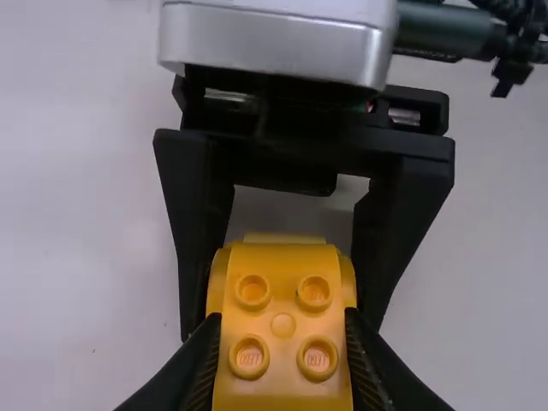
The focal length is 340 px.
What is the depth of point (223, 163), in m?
0.13
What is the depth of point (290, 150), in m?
0.12
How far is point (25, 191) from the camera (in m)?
0.18
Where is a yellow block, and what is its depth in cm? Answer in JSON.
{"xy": [282, 294], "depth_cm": 8.8}
